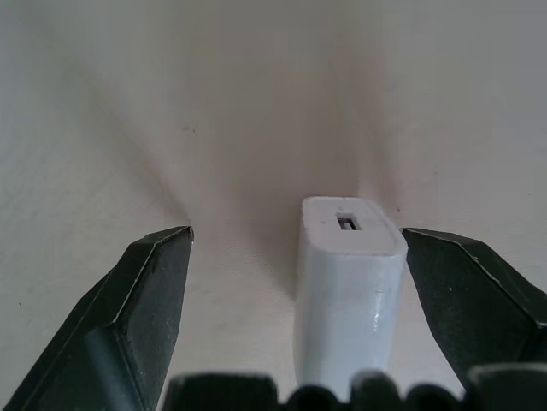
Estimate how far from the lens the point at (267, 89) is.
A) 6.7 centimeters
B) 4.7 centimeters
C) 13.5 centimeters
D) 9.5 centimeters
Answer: D
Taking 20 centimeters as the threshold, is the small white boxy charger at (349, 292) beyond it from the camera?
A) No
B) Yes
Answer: A
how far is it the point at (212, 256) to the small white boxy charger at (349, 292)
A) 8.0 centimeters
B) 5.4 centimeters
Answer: B
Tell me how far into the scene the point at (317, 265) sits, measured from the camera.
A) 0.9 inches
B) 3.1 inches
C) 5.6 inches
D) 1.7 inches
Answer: B
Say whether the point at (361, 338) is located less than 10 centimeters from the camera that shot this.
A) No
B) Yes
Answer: B
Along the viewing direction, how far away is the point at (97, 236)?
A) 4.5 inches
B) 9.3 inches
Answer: A
